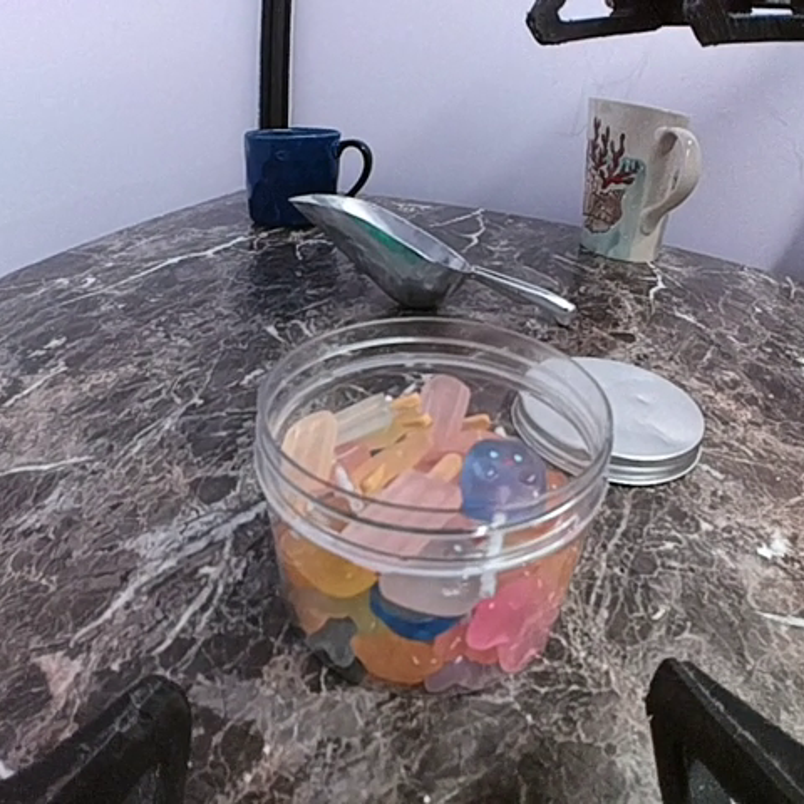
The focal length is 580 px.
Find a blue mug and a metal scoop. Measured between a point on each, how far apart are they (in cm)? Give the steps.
Blue mug: at (293, 163), depth ≈ 46.2 cm
Metal scoop: at (412, 267), depth ≈ 31.0 cm
Difference in the image plane ≈ 16.8 cm
Depth difference = 46.2 - 31.0 = 15.2 cm
Distance = sqrt(difference in the image plane^2 + depth difference^2) = sqrt(16.8^2 + 15.2^2) = 22.7 cm
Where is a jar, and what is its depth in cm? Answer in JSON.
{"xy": [424, 593], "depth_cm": 10.9}
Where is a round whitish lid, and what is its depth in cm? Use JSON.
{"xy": [659, 426], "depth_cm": 22.0}
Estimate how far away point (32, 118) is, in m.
0.388
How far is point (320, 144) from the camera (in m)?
0.461
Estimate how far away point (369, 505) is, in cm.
11.1
